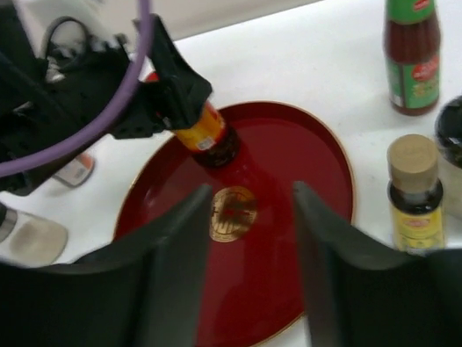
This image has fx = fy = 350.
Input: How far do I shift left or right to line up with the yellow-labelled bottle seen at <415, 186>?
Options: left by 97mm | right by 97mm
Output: right by 97mm
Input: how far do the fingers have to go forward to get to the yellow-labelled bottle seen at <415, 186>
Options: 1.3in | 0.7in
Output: 1.3in
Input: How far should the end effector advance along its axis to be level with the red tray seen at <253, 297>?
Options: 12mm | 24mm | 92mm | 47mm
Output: 24mm
